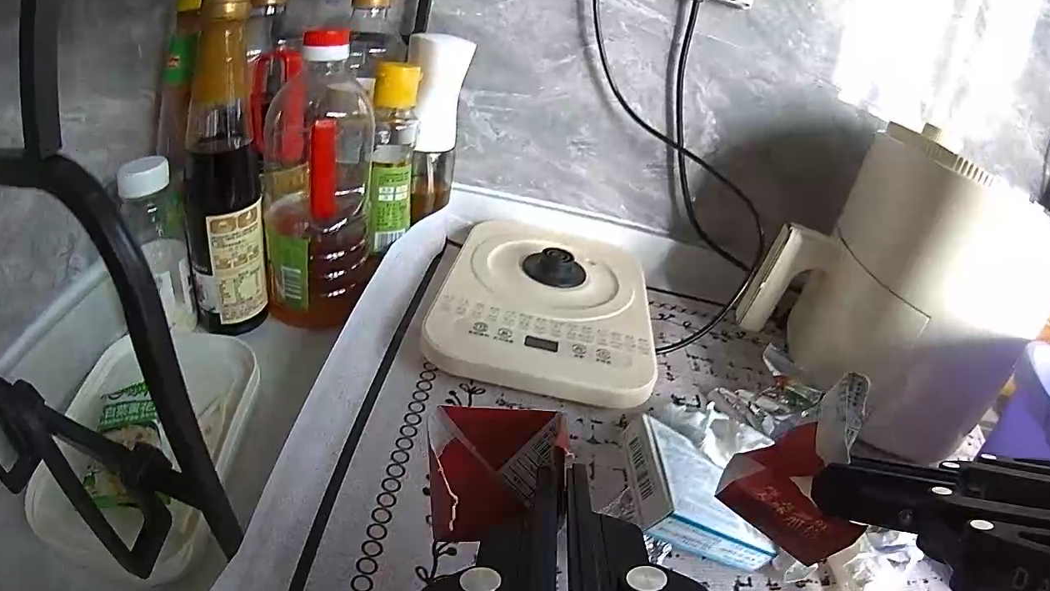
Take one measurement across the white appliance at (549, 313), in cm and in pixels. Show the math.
Physical size: about 16.8 cm
Endpoints: (442, 288), (652, 337)
Size in the image = sqrt((652 - 442)^2 + (337 - 288)^2) = 216 px
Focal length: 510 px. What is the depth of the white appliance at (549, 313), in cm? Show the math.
Depth = focal length * physical size / size in the image = 510 * 16.8 / 216 = 39.7 cm
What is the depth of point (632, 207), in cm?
50.9
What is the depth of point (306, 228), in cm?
31.2
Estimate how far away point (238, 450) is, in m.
0.26
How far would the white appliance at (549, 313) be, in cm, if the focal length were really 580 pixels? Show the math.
Depth = focal length * physical size / size in the image = 580 * 16.8 / 216 = 45.1 cm
